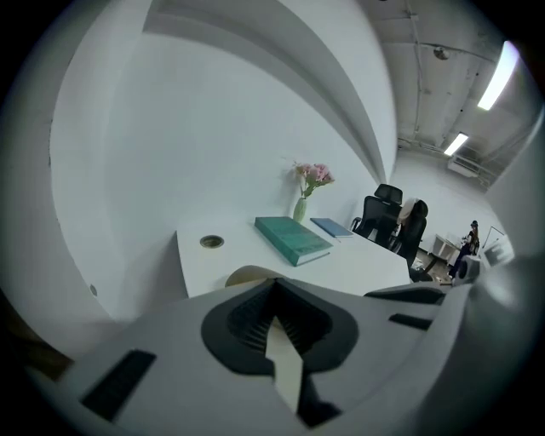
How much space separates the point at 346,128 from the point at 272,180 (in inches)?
28.86

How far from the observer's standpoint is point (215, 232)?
0.38 meters

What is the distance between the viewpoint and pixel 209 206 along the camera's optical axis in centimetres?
38.3

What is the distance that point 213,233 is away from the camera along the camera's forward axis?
1.214 feet

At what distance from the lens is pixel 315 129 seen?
21.11 inches

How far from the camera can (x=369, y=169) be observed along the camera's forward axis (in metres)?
1.47

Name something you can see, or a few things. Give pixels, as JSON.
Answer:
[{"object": "case", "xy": [247, 276]}]

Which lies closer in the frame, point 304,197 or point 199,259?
point 199,259

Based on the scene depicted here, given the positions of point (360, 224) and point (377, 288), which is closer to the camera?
point (377, 288)

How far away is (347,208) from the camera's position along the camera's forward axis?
1.33m

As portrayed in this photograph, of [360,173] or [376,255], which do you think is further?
[360,173]

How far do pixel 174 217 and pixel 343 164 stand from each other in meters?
1.07

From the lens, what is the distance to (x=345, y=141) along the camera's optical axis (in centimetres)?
77.1

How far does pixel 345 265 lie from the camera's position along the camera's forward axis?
14.05 inches

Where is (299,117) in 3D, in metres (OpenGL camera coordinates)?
(0.109, 0.418, -0.451)

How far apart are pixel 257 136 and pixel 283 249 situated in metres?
0.37

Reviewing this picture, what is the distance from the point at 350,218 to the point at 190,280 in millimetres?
1842

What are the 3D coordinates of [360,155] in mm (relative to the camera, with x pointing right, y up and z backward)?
(873, 627, -1064)
